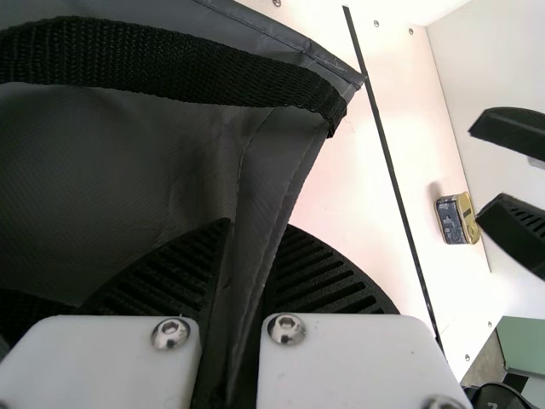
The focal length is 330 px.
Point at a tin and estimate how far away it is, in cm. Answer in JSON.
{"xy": [450, 220], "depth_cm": 62.5}
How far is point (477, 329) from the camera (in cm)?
67.4
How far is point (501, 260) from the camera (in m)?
0.733
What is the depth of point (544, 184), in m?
0.639
